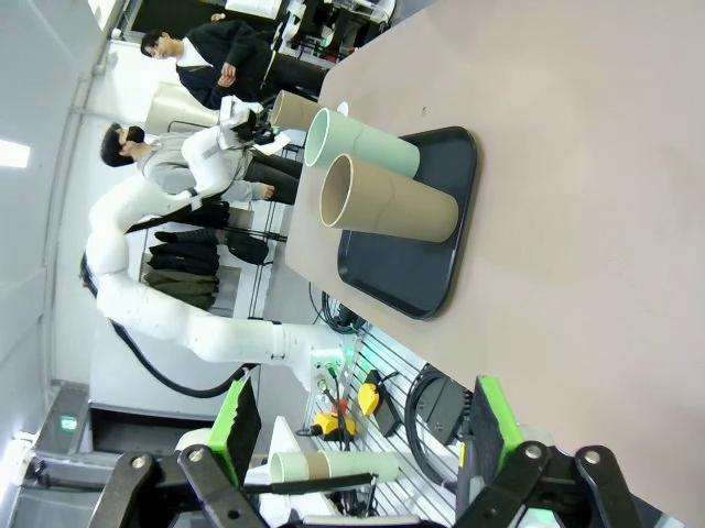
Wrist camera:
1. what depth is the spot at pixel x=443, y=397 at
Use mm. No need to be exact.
The range from the camera to the spot at pixel x=443, y=397 is 667 mm.
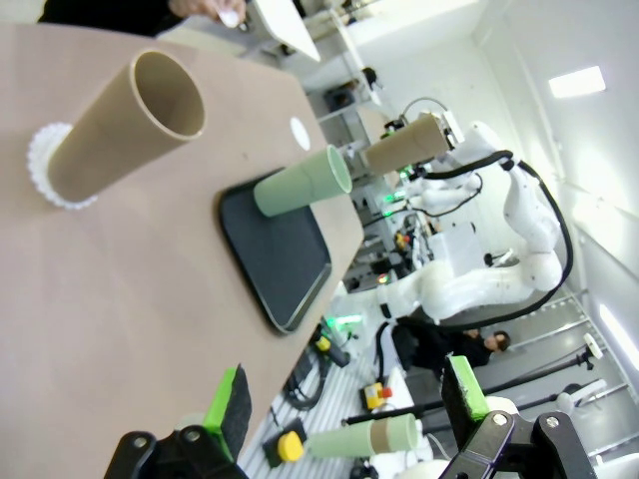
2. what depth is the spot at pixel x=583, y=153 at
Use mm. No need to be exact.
The range from the camera to the spot at pixel x=583, y=153 is 2973 mm.
